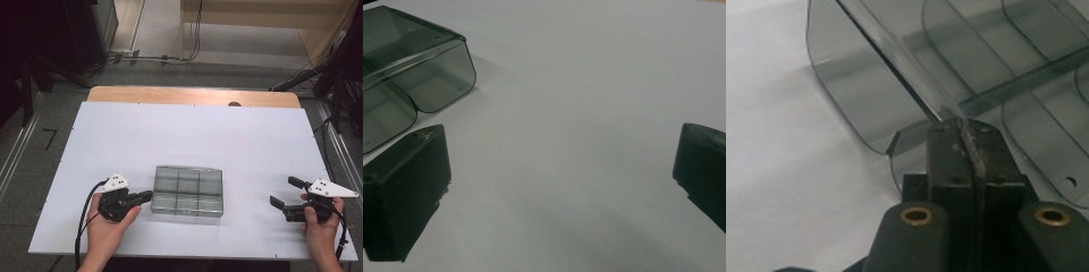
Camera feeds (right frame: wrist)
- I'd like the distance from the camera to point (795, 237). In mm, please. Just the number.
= 132
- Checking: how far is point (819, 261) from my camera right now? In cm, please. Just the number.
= 13.0
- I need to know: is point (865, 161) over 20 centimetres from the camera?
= No
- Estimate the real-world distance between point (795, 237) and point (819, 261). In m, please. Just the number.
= 0.011
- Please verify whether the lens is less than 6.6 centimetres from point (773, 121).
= No
